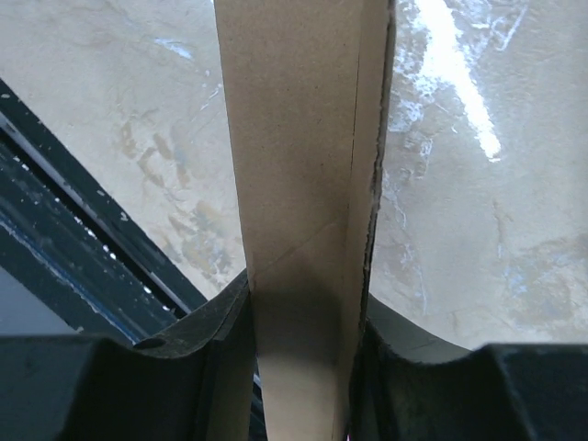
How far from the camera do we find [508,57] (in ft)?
0.61

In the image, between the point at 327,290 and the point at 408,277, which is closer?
the point at 327,290

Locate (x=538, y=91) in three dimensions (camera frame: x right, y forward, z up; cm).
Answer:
(12.7, 19.1, 7.2)

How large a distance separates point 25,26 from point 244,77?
233 millimetres

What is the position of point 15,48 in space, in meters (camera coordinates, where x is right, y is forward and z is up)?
(-0.182, 0.228, 0.113)

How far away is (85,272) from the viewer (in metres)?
0.32

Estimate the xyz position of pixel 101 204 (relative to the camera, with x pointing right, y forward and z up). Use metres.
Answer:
(-0.157, 0.282, 0.017)

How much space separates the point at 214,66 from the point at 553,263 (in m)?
0.25

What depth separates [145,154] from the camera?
0.828 feet

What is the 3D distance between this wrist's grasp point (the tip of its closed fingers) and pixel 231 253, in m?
0.15

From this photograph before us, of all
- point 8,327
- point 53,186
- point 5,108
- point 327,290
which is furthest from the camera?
point 8,327

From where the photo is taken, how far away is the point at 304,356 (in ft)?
0.38

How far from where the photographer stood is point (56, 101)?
243mm

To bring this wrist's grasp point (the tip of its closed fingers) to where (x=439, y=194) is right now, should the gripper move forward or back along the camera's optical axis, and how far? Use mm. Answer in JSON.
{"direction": "forward", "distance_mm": 81}

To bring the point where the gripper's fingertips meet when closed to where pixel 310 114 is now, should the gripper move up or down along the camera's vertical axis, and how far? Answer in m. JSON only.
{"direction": "up", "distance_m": 0.041}

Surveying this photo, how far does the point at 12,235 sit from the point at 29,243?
14 millimetres

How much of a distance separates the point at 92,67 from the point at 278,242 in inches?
8.24

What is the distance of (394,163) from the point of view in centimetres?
22.5

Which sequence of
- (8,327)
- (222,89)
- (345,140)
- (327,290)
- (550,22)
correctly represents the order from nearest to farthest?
(345,140) < (327,290) < (550,22) < (222,89) < (8,327)

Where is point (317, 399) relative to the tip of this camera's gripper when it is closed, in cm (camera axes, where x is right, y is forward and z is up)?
(0.7, -2.3, -4.3)

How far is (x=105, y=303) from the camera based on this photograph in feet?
1.09

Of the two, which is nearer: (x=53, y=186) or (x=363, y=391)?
(x=363, y=391)

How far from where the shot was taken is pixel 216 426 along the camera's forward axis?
0.07 m

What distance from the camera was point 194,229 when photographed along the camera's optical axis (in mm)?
279

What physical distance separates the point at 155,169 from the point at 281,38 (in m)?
0.21

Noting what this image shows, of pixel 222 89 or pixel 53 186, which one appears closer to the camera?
pixel 222 89

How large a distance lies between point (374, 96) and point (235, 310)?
0.06m
